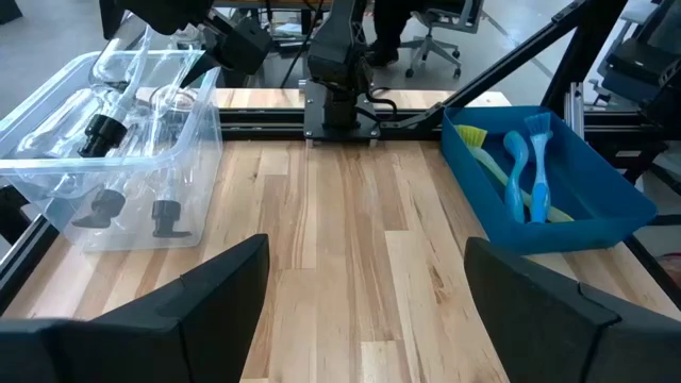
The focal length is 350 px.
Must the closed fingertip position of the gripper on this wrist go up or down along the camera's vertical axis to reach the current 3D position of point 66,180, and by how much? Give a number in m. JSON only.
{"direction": "up", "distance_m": 0.032}

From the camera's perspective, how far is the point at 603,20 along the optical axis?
1.623 ft

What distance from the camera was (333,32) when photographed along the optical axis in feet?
1.553

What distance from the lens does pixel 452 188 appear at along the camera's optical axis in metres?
0.519

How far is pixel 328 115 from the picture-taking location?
22.64 inches

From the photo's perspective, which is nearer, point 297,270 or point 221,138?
point 297,270

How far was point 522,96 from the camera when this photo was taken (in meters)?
2.245

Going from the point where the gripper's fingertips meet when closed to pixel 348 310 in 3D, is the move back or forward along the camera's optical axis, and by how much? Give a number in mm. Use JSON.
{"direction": "forward", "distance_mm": 259}

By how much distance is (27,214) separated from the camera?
16.95 inches

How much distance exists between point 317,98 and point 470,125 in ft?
0.907

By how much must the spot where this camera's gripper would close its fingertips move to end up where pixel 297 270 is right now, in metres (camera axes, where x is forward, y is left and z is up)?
(0.292, 0.063, -0.070)

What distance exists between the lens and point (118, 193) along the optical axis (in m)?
0.339

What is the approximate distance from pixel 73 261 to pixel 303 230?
26.9cm

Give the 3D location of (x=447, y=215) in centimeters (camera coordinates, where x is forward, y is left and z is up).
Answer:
(47.8, -14.5, -2.9)

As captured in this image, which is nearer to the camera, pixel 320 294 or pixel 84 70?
pixel 320 294

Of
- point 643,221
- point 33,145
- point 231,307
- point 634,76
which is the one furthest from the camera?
point 634,76

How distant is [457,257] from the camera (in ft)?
1.394

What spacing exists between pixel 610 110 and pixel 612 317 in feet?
2.661

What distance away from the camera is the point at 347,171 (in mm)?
538

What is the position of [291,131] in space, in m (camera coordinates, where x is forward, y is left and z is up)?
(0.586, 0.088, 0.107)

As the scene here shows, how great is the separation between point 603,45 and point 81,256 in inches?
30.42

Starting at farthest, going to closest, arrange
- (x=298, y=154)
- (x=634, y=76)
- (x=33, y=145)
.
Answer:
(x=634, y=76)
(x=298, y=154)
(x=33, y=145)

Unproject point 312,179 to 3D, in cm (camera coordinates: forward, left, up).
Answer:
(52.1, 4.6, 2.3)

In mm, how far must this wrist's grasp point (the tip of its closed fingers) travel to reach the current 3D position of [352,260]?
312

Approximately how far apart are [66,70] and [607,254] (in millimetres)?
716

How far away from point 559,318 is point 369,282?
0.334 meters

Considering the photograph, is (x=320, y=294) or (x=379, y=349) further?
(x=320, y=294)
